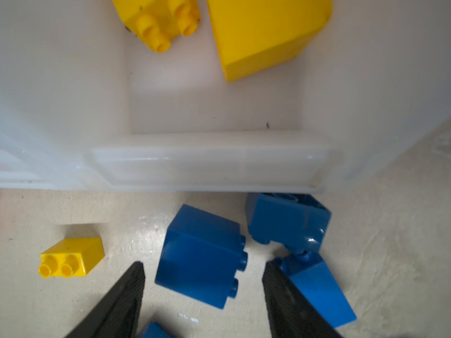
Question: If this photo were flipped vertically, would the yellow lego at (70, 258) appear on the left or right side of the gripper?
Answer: left

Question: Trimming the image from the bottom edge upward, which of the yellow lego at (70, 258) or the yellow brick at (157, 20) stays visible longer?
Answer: the yellow brick

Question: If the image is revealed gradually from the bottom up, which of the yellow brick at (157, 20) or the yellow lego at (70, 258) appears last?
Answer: the yellow brick

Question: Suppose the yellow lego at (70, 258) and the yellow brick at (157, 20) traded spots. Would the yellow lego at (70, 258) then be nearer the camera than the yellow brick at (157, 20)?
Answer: yes

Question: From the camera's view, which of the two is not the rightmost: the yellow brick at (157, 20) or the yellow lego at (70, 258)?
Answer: the yellow lego

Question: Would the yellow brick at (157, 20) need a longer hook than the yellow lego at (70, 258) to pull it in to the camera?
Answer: no

